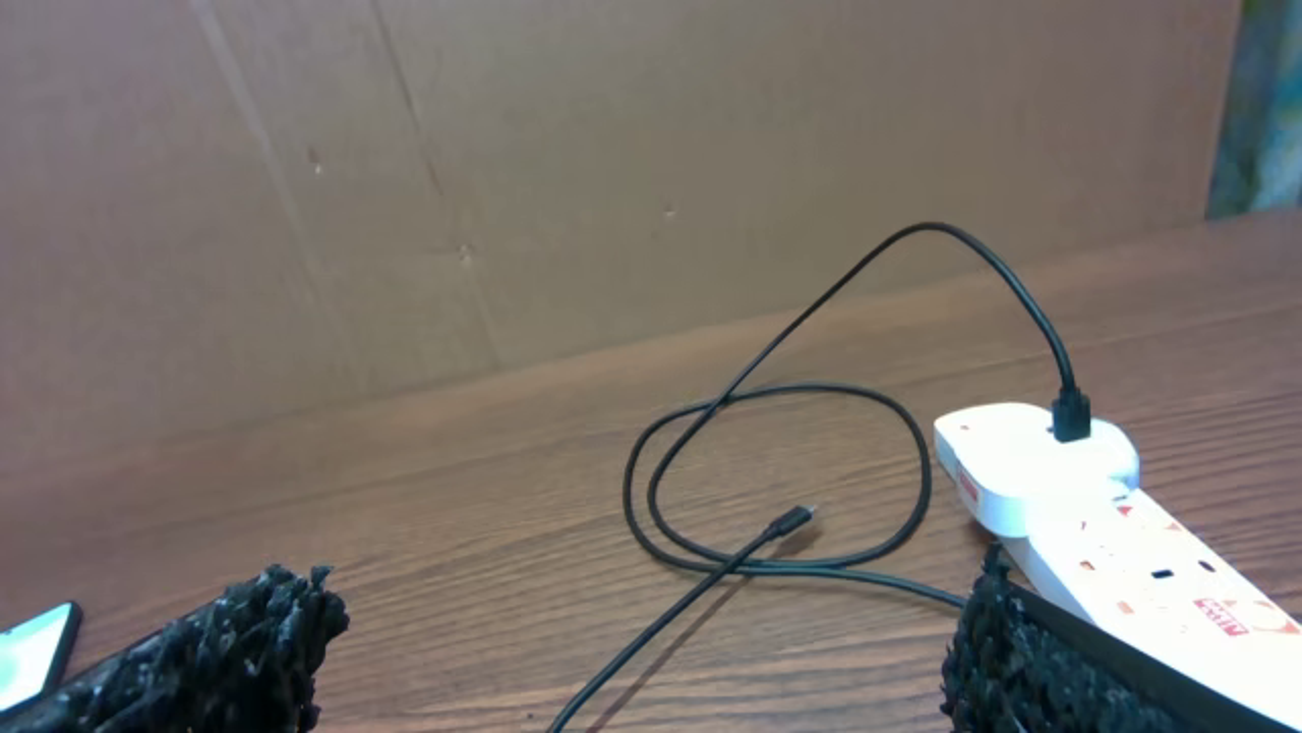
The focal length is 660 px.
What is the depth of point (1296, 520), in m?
0.295
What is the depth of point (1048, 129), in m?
0.559
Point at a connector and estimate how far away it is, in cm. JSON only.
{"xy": [1073, 404], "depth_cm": 28.1}
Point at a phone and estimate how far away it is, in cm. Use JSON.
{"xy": [37, 640], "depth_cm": 41.3}
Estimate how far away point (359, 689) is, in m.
0.331
